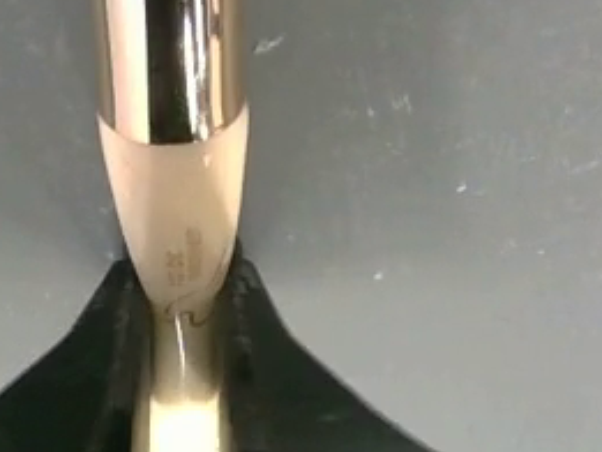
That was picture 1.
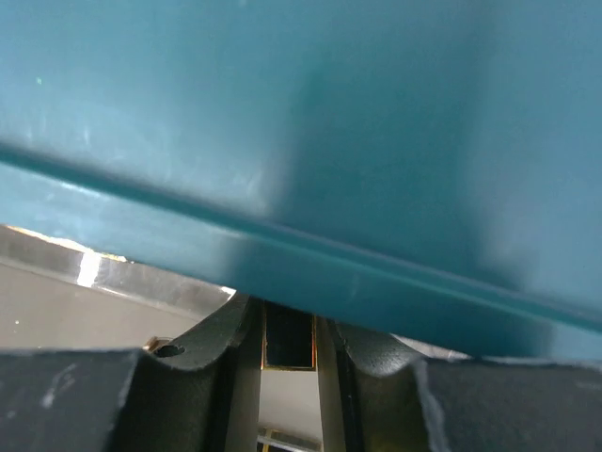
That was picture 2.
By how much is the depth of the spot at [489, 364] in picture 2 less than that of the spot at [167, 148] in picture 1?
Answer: 75 millimetres
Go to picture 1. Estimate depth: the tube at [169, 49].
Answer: 99 millimetres
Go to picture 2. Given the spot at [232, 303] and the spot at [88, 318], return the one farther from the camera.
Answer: the spot at [88, 318]
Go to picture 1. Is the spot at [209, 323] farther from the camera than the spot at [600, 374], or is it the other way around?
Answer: the spot at [600, 374]
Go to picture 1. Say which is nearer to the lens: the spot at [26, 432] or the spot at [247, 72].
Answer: the spot at [26, 432]
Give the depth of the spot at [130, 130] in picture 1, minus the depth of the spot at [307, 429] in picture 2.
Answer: -135 millimetres
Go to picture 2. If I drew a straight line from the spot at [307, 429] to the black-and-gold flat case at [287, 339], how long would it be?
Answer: 154 millimetres
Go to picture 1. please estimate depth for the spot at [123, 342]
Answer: 105 millimetres
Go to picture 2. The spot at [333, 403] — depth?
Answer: 90 millimetres
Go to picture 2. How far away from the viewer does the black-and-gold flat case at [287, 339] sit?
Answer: 122 millimetres
